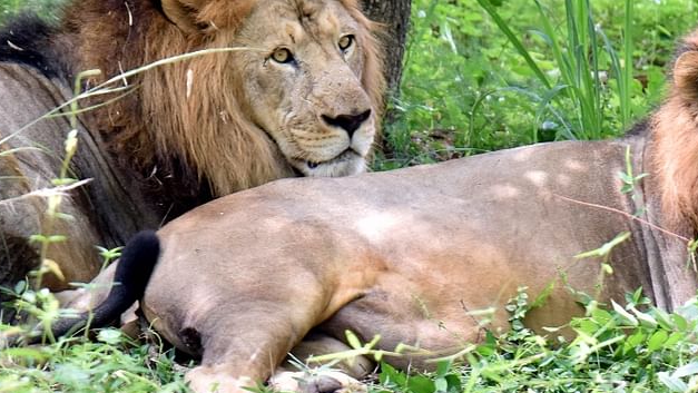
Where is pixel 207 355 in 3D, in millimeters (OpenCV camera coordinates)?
(-354, 398, 7987)

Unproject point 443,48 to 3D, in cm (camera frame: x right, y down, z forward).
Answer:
(42, -65, 1407)

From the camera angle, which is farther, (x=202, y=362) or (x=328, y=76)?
(x=328, y=76)

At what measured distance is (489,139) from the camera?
1226 centimetres

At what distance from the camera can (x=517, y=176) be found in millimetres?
9423

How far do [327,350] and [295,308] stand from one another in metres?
0.29

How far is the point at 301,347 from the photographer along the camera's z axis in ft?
28.0

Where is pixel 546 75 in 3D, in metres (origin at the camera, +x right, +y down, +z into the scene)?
(0.84, -0.52, 13.60)

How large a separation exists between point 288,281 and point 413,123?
406 centimetres

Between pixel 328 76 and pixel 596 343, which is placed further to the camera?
pixel 328 76

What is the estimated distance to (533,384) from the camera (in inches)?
302

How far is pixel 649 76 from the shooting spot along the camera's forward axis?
14211 mm

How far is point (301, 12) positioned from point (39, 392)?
3937 millimetres

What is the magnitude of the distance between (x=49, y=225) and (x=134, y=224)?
80cm

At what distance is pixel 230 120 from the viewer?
31.7 ft

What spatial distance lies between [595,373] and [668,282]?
1266 millimetres

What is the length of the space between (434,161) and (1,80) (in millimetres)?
2573

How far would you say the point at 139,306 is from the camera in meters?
8.49

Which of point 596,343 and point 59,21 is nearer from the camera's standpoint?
point 596,343

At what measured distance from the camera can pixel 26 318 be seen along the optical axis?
8.42m

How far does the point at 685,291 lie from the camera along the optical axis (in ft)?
29.1
